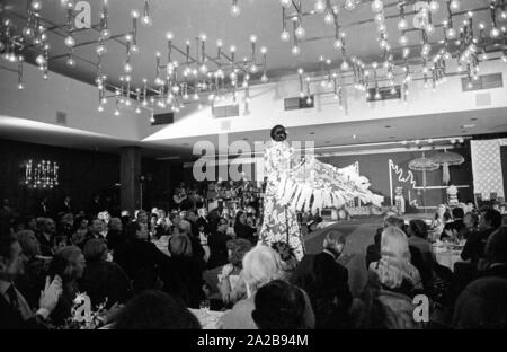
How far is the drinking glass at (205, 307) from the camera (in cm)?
267.4
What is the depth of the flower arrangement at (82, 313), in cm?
222.9
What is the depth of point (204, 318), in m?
2.490
